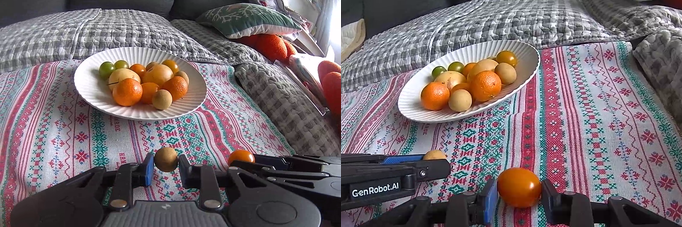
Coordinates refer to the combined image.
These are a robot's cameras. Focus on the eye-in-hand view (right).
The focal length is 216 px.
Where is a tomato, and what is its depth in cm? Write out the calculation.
Location: (519, 186)
Edge pixels: (519, 167), (519, 208)
Apparent size = 208 - 167 = 41 px
True size ≈ 2.8 cm
Depth = focal length * true size / apparent size = 216 * 2.8 / 41 = 14.8 cm
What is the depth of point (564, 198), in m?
0.10
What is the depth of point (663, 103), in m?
0.23
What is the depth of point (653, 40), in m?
0.26
